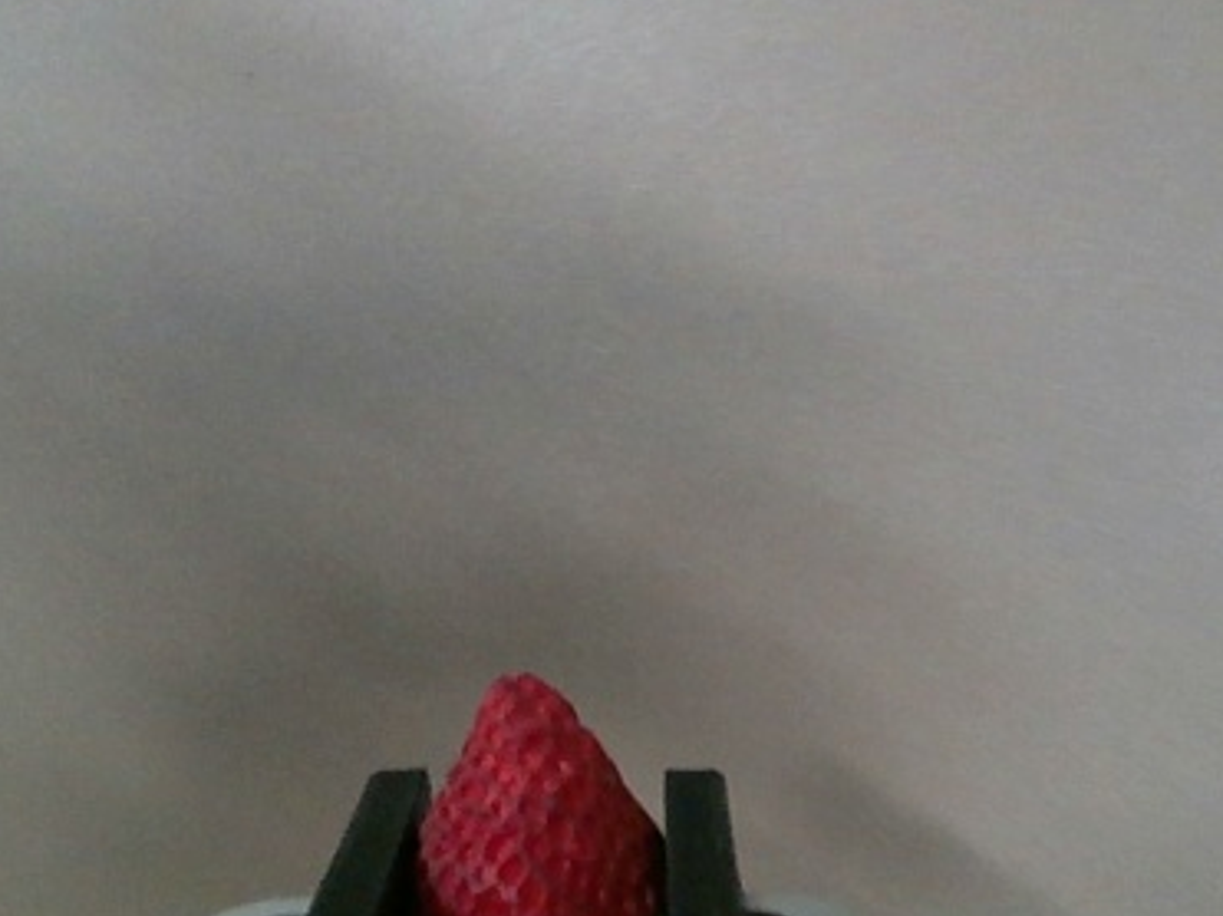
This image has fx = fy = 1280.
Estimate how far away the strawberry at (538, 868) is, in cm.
14.2
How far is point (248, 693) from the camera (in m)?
0.253
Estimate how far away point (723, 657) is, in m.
0.227
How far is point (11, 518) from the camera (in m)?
0.271
